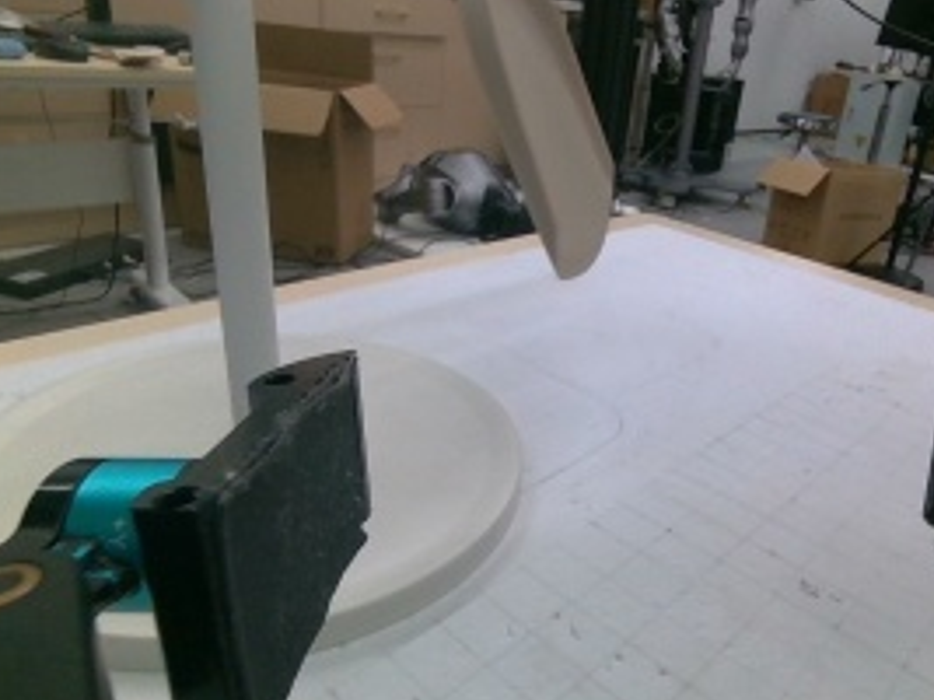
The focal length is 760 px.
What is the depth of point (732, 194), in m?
3.629
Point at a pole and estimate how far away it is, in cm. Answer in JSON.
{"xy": [232, 169], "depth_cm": 24.8}
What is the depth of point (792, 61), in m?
4.744
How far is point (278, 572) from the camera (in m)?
0.073
